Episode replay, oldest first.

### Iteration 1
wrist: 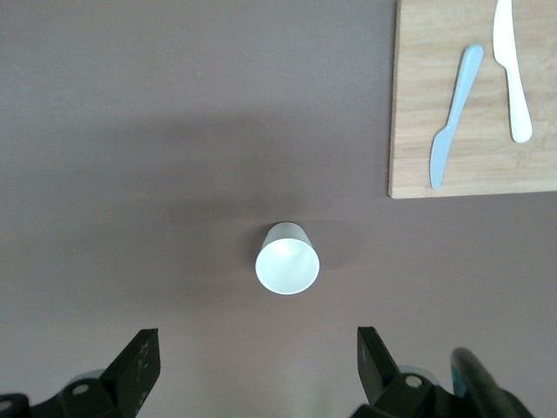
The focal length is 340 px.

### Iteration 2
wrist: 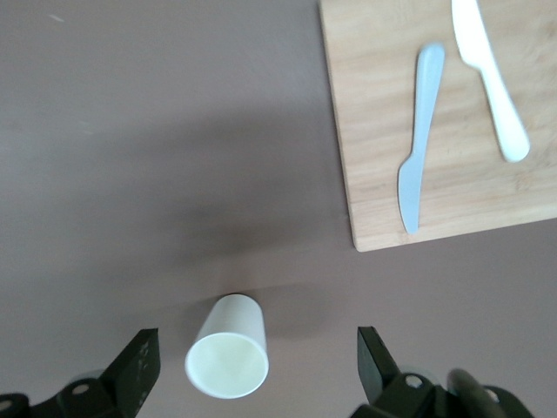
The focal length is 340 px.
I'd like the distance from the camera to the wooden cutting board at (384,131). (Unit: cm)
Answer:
31.2 cm
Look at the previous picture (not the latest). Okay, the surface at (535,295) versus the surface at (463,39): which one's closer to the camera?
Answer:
The surface at (463,39)
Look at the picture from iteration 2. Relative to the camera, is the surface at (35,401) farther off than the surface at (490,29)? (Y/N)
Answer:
Y
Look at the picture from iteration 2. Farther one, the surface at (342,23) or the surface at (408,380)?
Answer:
The surface at (342,23)
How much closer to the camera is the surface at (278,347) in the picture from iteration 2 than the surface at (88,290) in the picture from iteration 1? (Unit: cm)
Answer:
10.8 cm
